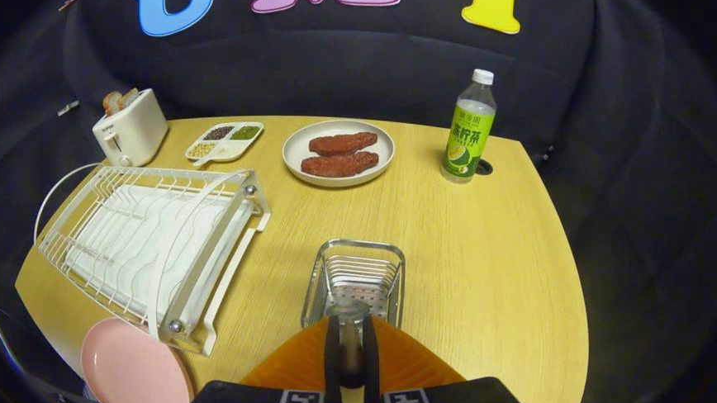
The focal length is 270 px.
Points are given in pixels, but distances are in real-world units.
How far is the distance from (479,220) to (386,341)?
32.4 cm

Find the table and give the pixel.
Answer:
[479,250]

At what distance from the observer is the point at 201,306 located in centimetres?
25.6

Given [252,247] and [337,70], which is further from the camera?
[337,70]

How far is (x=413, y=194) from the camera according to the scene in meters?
0.422

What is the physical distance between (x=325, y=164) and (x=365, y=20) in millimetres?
426

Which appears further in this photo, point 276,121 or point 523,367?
point 276,121

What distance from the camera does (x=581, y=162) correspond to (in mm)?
619

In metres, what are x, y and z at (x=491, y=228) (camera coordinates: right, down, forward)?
(0.200, 0.044, 0.369)

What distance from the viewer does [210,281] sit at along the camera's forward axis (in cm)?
28.2

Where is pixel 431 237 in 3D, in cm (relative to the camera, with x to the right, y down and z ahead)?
(10.1, 5.6, 36.0)

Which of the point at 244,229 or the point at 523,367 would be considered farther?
the point at 244,229

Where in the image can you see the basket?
[353, 275]

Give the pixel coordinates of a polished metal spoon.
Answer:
(348, 332)

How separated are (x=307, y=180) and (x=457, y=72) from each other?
502mm

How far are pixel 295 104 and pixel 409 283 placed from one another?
61.1 centimetres

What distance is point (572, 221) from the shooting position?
0.678 metres

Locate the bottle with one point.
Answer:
(470,128)

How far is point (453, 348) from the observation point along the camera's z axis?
0.242 metres

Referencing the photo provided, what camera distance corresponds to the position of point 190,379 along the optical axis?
0.637ft

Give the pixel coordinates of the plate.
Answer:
[136,373]

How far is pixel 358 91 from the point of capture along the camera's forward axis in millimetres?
648

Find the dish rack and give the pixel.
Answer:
(149, 242)
